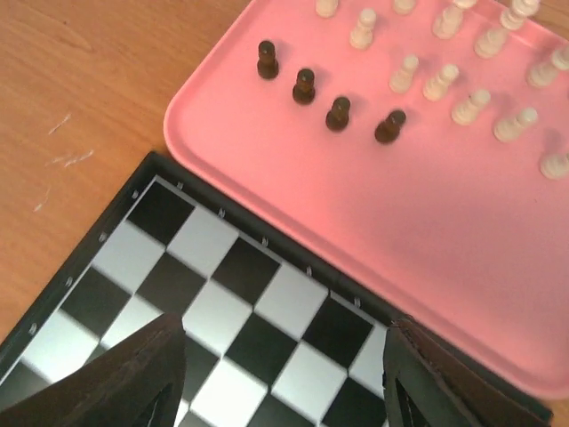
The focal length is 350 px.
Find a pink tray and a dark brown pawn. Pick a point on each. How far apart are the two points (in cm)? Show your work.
Pink tray: pixel (445, 218), depth ≈ 22.7 cm
Dark brown pawn: pixel (268, 64), depth ≈ 23.1 cm
Offset in the image plane ≈ 15.5 cm
Depth offset = 23.1 - 22.7 = 0.4 cm
Distance = √(offset in the image plane² + depth offset²) = √(15.5² + 0.4²) = 15.5 cm
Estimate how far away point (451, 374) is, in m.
0.063
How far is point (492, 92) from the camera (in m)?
0.245
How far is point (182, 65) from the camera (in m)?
0.248
